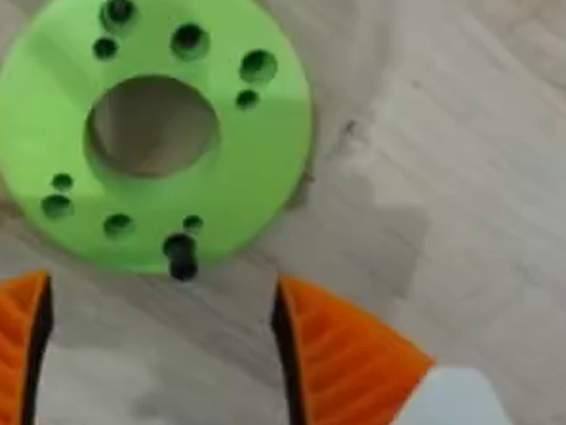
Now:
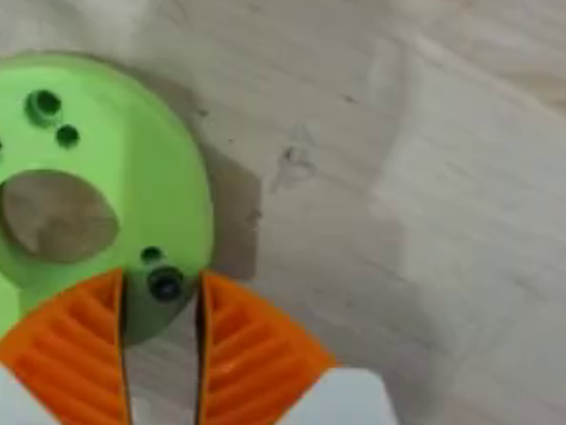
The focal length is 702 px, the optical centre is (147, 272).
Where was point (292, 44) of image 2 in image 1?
[377, 25]
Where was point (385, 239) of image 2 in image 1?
[417, 216]
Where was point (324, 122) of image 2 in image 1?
[389, 102]
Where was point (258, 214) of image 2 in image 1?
[309, 178]
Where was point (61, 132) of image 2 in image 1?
moved
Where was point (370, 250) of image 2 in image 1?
[401, 225]
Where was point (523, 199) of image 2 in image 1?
[541, 195]
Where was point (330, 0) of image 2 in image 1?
out of view
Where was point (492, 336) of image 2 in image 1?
[487, 314]
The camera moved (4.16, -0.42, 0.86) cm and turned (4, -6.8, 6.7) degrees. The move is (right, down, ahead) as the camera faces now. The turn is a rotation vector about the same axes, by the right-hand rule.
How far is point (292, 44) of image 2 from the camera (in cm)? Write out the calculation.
In image 1: (377, 25)
Lens distortion: small
Corrected for the turn = (377, 25) rotated by (-4, 6.8, -6.7) degrees = (438, 39)
Shift in x = 438 − 292 = 146 px
Pixels from centre = 438 − 147 = 291 px
Depth = (focal length × move right − pixels from centre × move ahead) / shift = (702 × 4.16 − 291 × 0.86) / 146 = (2920.32 − 250.26) / 146 = 2670.06 / 146 = 18.3 cm
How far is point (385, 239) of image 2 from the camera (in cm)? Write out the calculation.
In image 1: (417, 216)
Lens distortion: small
Corrected for the turn = (417, 216) rotated by (-4, 6.8, -6.7) degrees = (510, 226)
Shift in x = 510 − 385 = 125 px
Pixels from centre = 510 − 147 = 363 px
Depth = (focal length × move right − pixels from centre × move ahead) / shift = (702 × 4.16 − 363 × 0.86) / 125 = (2920.32 − 312.18) / 125 = 2608.14 / 125 = 20.9 cm
